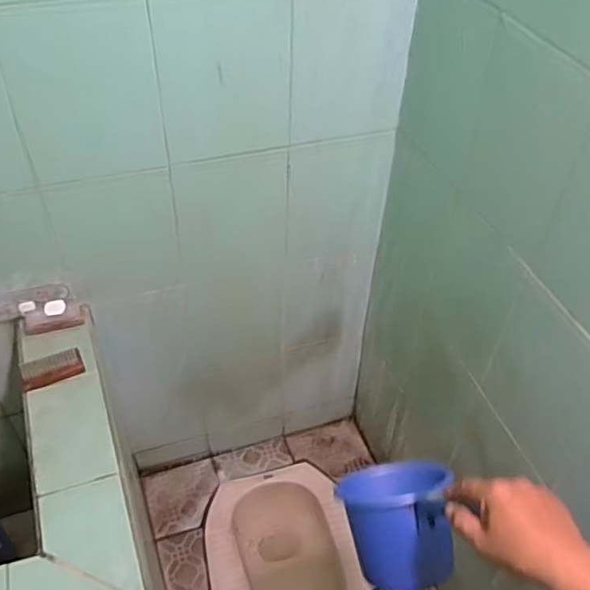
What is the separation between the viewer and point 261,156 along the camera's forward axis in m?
1.070

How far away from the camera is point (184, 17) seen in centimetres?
88.6

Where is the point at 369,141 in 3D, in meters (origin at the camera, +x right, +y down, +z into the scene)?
(0.130, -0.263, 1.119)

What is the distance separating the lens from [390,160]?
1.157 m

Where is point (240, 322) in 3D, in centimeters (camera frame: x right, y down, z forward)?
(-11.8, 6.6, 130.2)

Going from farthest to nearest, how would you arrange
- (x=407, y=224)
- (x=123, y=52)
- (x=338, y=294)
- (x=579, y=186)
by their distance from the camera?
(x=338, y=294) → (x=407, y=224) → (x=123, y=52) → (x=579, y=186)

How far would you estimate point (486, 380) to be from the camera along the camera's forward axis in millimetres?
991

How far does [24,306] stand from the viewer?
1.099 metres

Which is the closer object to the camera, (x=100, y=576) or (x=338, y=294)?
(x=100, y=576)

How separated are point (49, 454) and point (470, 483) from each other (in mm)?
639

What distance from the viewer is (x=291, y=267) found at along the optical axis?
1244 millimetres

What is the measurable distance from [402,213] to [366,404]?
1.930 feet

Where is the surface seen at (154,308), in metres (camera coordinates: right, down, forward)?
(-0.273, 0.032, 1.179)

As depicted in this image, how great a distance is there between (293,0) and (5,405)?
0.934 meters

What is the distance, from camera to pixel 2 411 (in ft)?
4.095

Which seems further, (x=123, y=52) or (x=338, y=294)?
(x=338, y=294)

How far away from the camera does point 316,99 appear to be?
1035mm

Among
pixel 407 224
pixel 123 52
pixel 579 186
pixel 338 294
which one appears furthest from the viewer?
pixel 338 294

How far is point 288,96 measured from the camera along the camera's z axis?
3.339 ft

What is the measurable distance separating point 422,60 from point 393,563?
0.760 m

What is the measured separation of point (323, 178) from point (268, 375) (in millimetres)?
508

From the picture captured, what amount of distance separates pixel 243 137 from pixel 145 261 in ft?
0.915
